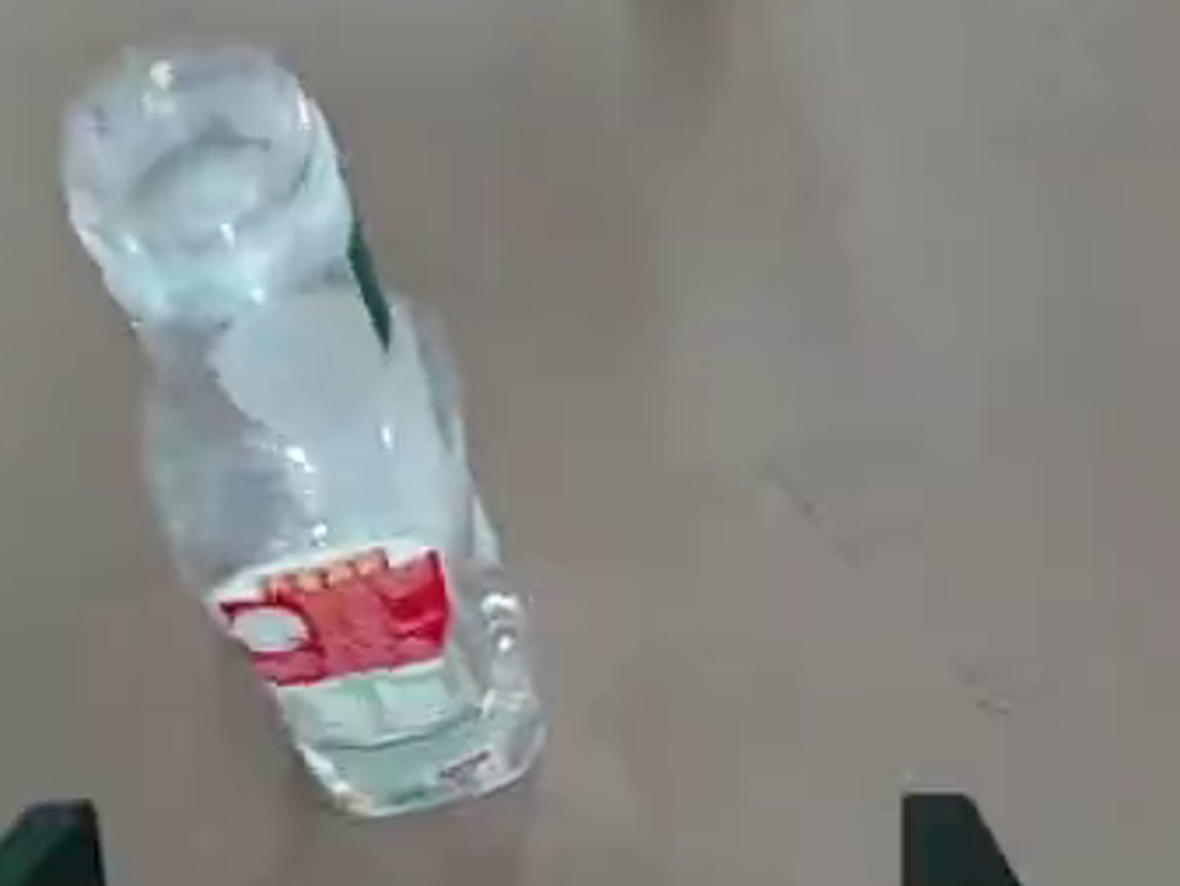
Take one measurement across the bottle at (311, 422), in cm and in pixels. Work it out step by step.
True span ≈ 6.1 cm
Edges: (149, 471), (455, 379)
Span in pixels = √((455 - 149)² + (471 - 379)²) = 320 px
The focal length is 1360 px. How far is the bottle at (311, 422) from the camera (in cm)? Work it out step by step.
Depth = focal length · true span / span in pixels = 1360 · 6.1 / 320 = 25.9 cm
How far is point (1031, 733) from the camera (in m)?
0.331
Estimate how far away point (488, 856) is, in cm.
32.4
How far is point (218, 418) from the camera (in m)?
0.221
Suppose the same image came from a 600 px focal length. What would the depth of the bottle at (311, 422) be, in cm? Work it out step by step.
Depth = focal length · true span / span in pixels = 600 · 6.1 / 320 = 11.4 cm
